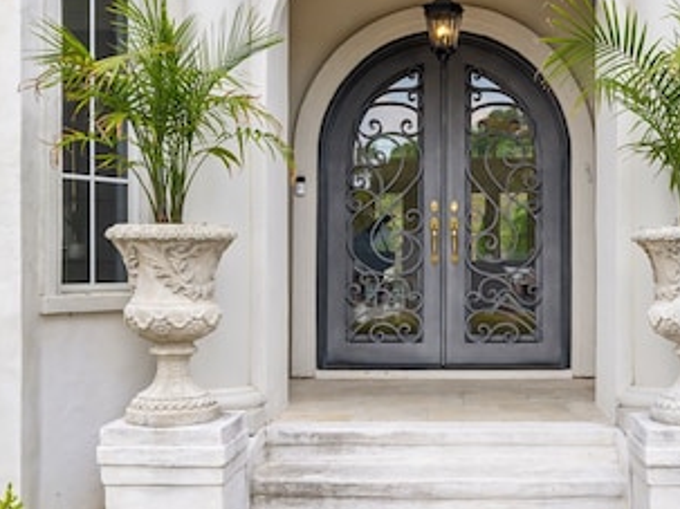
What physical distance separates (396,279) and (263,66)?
2320 mm

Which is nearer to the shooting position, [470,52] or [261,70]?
[261,70]

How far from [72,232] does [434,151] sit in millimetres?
2724

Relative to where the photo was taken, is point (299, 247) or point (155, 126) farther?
point (299, 247)

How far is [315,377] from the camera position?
646 cm

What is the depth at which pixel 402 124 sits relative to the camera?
660cm

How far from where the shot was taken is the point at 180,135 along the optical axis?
415 centimetres

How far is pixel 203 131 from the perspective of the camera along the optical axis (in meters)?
4.66

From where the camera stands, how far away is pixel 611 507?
14.0 feet

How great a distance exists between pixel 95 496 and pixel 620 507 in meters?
2.85

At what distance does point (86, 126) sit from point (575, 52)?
2.71 m

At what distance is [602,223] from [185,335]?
2460 mm

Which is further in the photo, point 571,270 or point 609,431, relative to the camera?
point 571,270

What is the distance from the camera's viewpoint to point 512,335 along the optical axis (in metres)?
6.48

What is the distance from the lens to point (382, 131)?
6.61 meters

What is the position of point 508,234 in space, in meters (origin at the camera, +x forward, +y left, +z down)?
(6.46, -1.27, -0.15)

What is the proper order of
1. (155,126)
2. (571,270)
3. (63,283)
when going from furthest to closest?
(571,270)
(63,283)
(155,126)

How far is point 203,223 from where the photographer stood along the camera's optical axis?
15.2ft

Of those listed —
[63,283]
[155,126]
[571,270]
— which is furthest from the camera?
[571,270]

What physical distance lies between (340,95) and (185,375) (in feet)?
9.94

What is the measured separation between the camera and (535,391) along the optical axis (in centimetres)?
573

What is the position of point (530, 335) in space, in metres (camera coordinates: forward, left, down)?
(6.47, -1.45, 0.61)

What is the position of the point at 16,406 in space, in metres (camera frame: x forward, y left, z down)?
(4.59, 1.60, 0.76)
